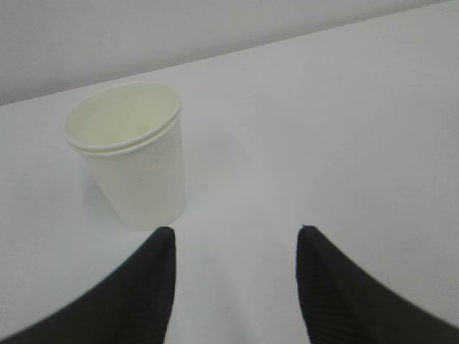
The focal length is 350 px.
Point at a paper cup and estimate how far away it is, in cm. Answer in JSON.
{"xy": [123, 129], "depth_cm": 23.3}
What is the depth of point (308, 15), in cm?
51.7
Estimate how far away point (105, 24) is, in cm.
42.1
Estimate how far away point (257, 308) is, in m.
0.199
